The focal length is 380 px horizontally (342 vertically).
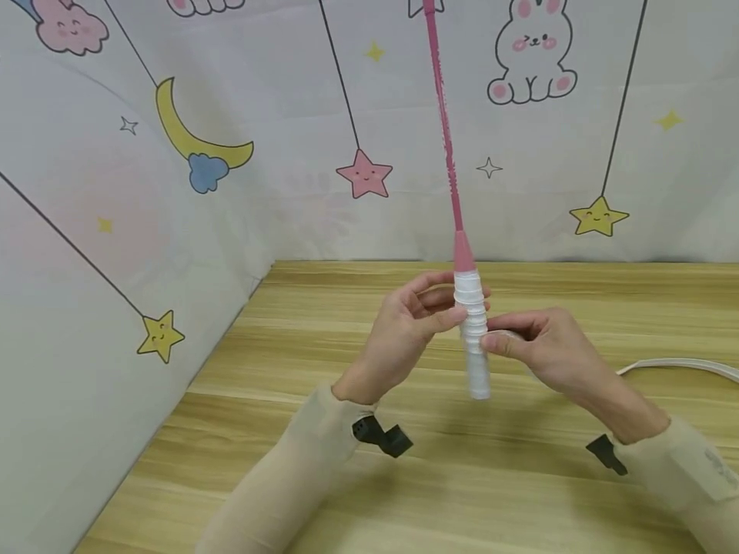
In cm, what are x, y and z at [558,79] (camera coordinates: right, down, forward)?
(25.4, -29.5, 48.8)

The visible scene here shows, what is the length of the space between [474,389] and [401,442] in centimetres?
9.5

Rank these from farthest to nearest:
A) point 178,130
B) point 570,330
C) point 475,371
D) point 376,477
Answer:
point 178,130
point 376,477
point 475,371
point 570,330

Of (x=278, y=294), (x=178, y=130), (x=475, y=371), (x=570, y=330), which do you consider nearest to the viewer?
(x=570, y=330)

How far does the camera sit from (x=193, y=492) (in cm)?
49.0

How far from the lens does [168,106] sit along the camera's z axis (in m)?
0.617

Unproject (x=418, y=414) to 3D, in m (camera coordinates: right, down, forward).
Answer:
(0.065, 0.204, 0.501)

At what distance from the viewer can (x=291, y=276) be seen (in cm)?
81.3

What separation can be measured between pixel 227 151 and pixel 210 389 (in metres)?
0.451

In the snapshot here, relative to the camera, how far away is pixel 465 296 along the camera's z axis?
356 millimetres

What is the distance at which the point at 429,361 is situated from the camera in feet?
1.899

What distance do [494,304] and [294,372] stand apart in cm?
34.1

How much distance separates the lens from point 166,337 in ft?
1.949

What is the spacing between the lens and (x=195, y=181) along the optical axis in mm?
656

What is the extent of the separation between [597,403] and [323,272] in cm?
58.9

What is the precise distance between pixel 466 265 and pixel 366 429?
195 millimetres

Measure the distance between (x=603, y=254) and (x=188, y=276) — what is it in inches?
28.57

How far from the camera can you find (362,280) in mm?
770

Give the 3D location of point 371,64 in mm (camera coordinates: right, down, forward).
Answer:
(3, -339, 542)

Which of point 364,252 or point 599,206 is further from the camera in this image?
point 364,252

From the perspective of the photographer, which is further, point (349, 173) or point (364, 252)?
point (364, 252)

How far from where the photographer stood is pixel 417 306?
395 mm

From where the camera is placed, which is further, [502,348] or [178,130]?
[178,130]
